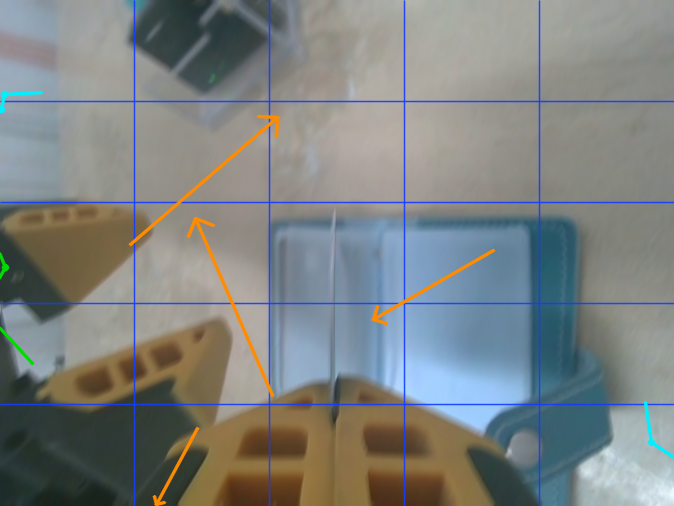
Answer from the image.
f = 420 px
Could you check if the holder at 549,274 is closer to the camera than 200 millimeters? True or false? True
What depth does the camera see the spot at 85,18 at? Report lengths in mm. 478 millimeters
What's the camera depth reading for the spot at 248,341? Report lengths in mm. 271 millimeters
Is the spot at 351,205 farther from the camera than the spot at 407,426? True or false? True
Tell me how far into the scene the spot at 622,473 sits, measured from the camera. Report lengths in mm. 128 millimeters
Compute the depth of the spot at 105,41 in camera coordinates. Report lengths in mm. 433 millimeters
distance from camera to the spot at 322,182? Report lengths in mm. 215 millimeters
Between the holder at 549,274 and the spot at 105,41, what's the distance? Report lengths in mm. 487 millimeters
